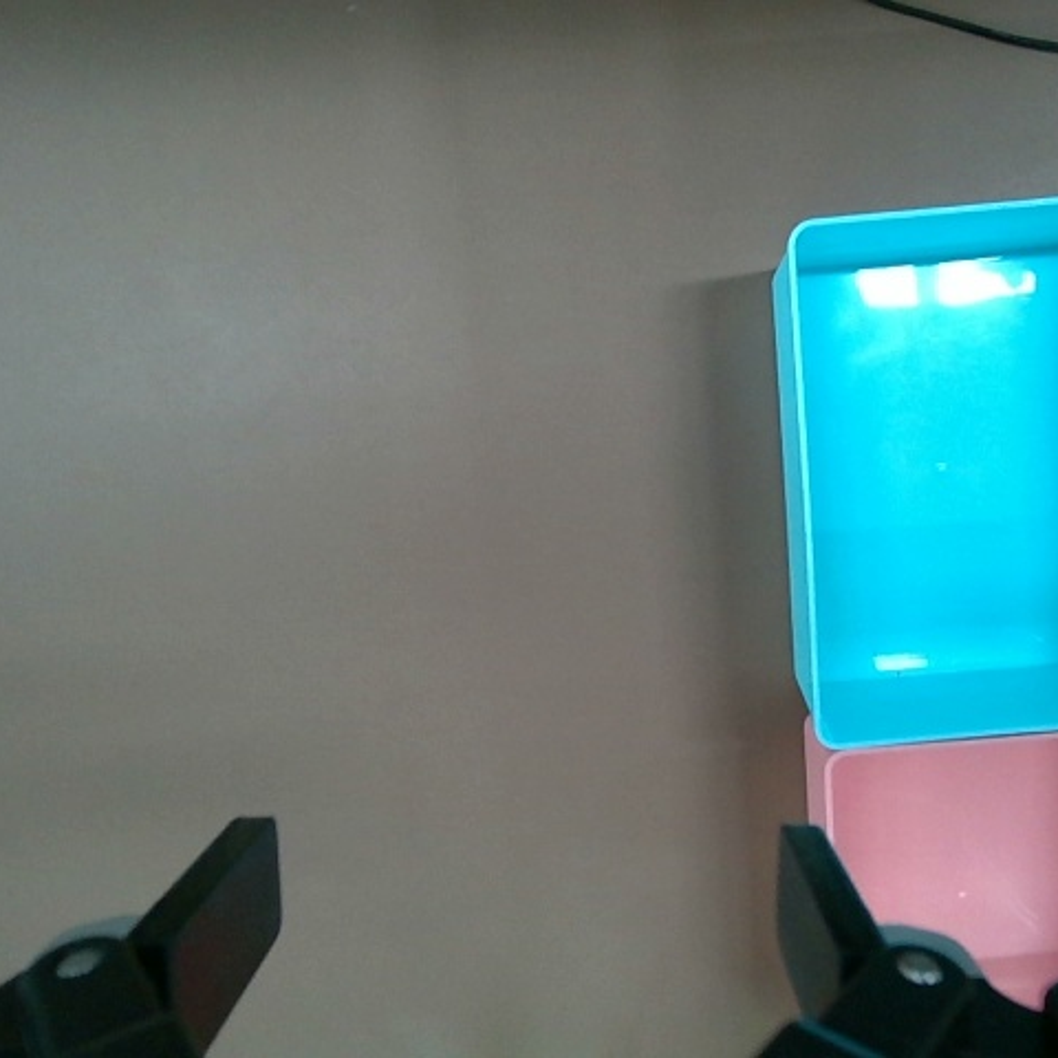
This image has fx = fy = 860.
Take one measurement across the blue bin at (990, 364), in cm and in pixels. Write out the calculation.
Physical size ≈ 32.4 cm
Opposite edges: (987, 205), (1017, 733)
Size in pixels = √((1017 − 987)² + (733 − 205)²) = 529 px
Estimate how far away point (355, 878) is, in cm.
64.7
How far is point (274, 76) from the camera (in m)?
0.581
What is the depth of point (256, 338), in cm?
60.1
